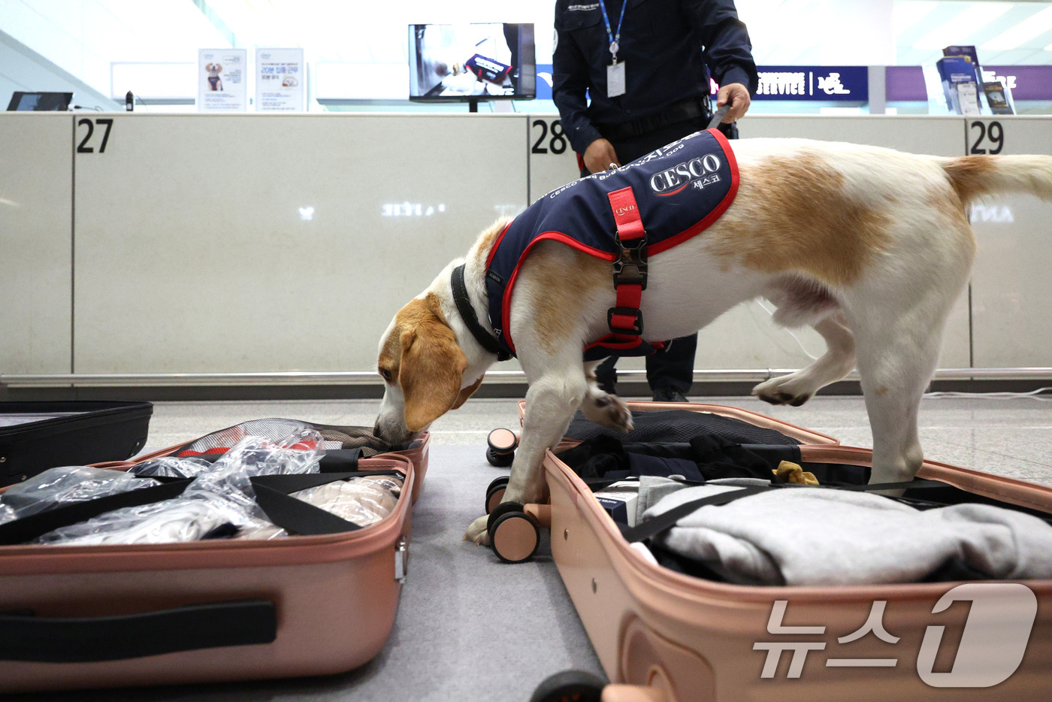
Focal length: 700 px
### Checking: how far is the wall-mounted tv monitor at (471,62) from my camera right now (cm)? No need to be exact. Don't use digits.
three hundred six centimetres

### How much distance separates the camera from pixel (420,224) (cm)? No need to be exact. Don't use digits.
two hundred eighty-four centimetres

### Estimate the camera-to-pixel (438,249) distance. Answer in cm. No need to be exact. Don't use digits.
two hundred eighty-five centimetres

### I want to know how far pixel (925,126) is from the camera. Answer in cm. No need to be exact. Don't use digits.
two hundred eighty-three centimetres

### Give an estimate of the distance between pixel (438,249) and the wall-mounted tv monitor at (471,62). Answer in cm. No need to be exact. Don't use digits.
eighty-eight centimetres

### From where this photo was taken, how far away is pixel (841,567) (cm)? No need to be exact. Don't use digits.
sixty-eight centimetres

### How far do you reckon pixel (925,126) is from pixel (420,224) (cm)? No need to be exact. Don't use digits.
two hundred seven centimetres

